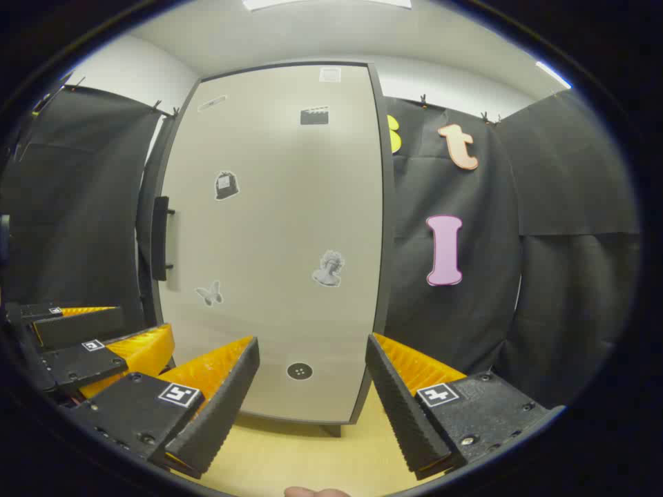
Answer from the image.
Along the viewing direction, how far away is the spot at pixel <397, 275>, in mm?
Approx. 772 millimetres.

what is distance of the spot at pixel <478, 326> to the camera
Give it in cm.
Approx. 74.3 centimetres.

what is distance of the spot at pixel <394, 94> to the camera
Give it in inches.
Approx. 32.1 inches.

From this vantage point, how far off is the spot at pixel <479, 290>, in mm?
Approx. 752 millimetres.

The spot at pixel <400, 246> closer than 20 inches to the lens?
No.

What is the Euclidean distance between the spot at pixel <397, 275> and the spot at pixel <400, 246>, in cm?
Approx. 11.6 centimetres.

